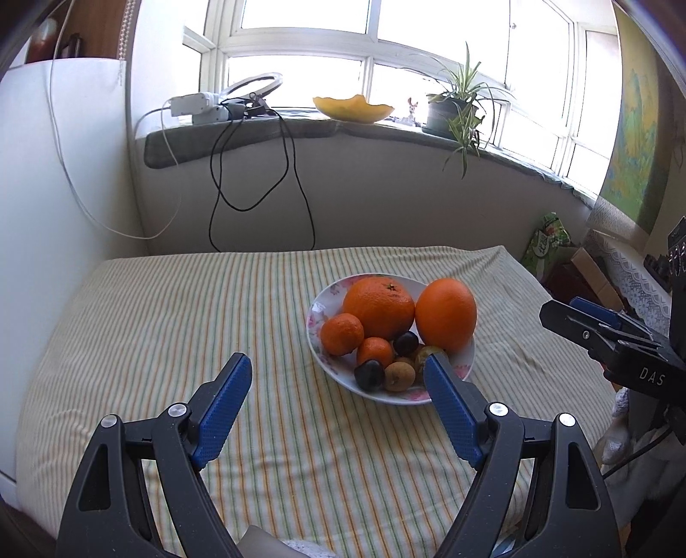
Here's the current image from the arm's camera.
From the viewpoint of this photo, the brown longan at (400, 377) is 0.202 meters away.
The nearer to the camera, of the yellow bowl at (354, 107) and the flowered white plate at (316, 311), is the flowered white plate.
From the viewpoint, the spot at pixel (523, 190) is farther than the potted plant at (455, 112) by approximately 0.166 meters.
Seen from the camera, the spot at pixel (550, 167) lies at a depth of 1.359 meters.
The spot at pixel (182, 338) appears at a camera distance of 0.254 meters.
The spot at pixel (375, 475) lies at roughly 0.166 meters from the camera.
